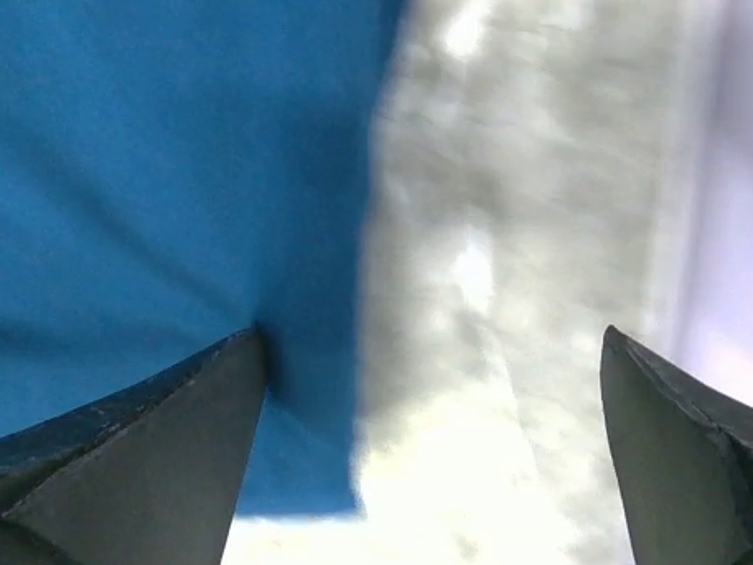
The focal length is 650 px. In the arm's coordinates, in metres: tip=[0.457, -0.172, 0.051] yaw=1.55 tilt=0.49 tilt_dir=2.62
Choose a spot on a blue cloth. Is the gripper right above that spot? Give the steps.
Blue cloth: at (152, 53)
Where the gripper would land: (404, 282)
Offset right in the image: about -0.053 m
Offset up in the image: about 0.063 m
Image right, in the arm's axes = (cos(yaw), sin(yaw)) = (cos(1.55), sin(1.55)) = (0.021, 1.000)
Image up, in the arm's axes = (-sin(yaw), cos(yaw)) = (-1.000, 0.021)
Move = offset right * image right + offset up * image up = -0.053 * (0.021, 1.000) + 0.063 * (-1.000, 0.021) = (-0.064, -0.052) m
New position = tip + move = (0.457, -0.172) + (-0.064, -0.052) = (0.393, -0.224) m
Distance to move = sqrt((-0.064)^2 + (-0.052)^2) = 0.082 m
Lined up (within 0.02 m)? 0.082 >= 0.02, so no
